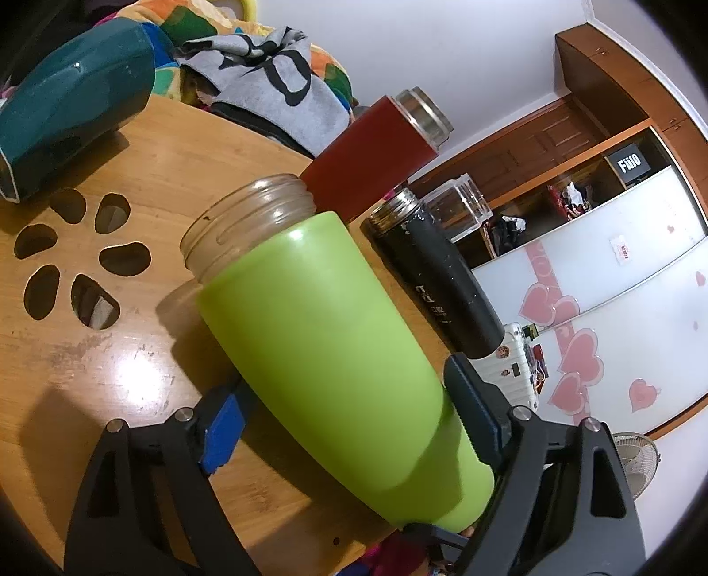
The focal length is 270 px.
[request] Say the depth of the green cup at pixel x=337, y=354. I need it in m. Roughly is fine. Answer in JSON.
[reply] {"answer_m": 0.08}
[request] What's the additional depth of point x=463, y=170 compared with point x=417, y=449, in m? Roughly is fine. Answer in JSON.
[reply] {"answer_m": 2.06}
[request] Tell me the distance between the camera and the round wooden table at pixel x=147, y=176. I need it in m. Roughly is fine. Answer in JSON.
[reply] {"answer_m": 0.11}
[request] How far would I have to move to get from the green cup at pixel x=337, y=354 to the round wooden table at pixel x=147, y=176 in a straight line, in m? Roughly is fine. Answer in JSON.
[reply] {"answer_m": 0.14}
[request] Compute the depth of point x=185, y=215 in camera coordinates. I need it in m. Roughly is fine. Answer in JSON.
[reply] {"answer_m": 0.13}
